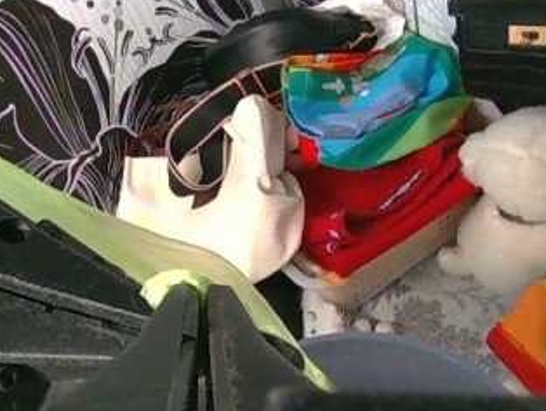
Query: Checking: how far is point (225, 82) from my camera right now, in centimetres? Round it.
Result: 83 centimetres or so.
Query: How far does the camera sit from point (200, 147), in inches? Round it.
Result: 32 inches from the camera.
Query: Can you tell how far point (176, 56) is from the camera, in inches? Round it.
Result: Estimated at 36 inches.
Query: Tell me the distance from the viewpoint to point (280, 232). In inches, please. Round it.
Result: Around 29 inches.
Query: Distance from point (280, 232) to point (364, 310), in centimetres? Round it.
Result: I get 16 centimetres.
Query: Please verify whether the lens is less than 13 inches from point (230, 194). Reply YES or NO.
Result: NO
